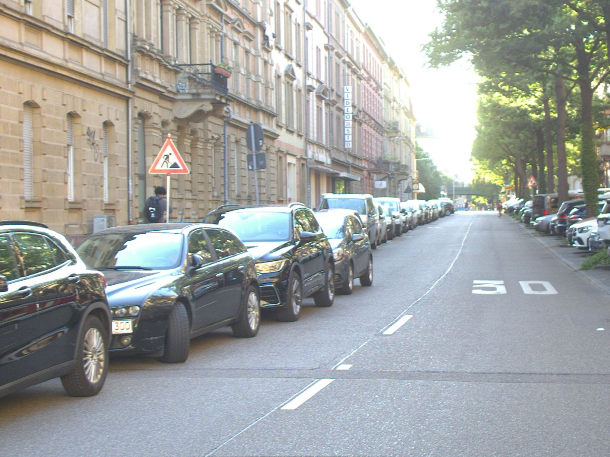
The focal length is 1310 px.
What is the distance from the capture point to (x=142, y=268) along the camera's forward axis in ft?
50.3

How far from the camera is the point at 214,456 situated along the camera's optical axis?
8.28 metres

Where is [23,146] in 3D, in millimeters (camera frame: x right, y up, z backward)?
(-5704, 1662, -26383)

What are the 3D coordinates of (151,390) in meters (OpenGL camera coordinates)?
(-1.35, -1.42, -11.55)

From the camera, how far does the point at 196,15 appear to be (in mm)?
41839

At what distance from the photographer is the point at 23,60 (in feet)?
86.2

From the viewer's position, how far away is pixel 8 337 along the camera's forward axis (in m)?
9.10

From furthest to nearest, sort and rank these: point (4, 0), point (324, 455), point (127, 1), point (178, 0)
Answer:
point (178, 0)
point (127, 1)
point (4, 0)
point (324, 455)

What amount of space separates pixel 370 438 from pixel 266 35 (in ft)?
153

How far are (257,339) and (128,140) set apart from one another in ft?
61.2

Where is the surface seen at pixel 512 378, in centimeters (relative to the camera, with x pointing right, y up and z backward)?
(194, -140, -1225)

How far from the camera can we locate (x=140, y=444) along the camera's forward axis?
29.0ft

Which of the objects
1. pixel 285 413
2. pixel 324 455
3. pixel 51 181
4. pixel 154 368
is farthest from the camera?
pixel 51 181

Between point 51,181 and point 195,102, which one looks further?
point 195,102

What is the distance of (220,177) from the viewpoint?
146ft

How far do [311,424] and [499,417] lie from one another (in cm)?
150

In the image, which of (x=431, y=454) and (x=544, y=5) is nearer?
(x=431, y=454)

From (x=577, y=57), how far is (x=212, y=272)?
120 feet

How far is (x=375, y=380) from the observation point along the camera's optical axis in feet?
39.6

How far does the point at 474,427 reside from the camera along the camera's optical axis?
932 cm

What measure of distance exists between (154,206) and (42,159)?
3153 millimetres

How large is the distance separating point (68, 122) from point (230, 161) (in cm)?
1720

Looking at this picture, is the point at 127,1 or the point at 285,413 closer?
the point at 285,413
